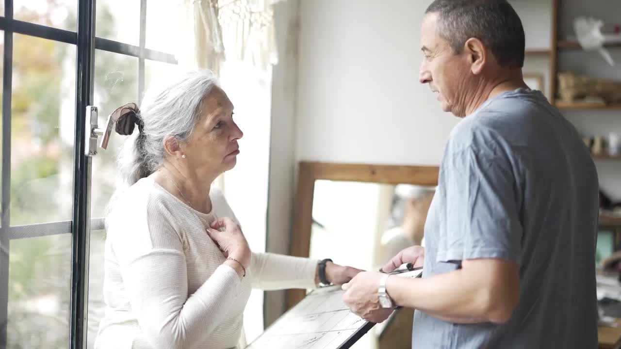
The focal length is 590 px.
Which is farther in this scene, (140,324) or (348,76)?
(348,76)

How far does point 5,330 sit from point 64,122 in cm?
61

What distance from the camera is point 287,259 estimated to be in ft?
6.92

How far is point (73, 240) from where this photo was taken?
5.82 ft

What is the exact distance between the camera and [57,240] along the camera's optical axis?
175 cm

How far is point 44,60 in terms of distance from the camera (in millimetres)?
1674

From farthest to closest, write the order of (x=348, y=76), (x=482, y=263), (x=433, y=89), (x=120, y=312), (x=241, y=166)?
(x=348, y=76)
(x=241, y=166)
(x=120, y=312)
(x=433, y=89)
(x=482, y=263)

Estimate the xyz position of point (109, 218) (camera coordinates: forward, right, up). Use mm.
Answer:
(1701, -582, -128)

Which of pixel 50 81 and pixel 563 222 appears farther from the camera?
pixel 50 81

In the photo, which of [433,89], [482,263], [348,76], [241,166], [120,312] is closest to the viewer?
[482,263]

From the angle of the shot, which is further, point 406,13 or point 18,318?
point 406,13

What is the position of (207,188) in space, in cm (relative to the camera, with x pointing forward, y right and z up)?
(184, -32, -4)

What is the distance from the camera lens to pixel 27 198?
5.41ft

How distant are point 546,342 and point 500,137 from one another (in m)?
0.46

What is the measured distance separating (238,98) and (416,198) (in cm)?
117

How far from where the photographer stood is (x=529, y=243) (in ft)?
3.80

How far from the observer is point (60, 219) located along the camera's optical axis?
1.74 meters

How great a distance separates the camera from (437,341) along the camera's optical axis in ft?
4.05

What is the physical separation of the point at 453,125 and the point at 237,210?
51.8 inches

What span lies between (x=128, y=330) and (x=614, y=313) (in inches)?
95.7

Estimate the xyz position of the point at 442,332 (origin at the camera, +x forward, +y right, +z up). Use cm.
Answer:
(122, 27, -33)

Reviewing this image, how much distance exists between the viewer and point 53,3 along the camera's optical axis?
167 cm

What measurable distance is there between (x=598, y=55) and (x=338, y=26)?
1851mm
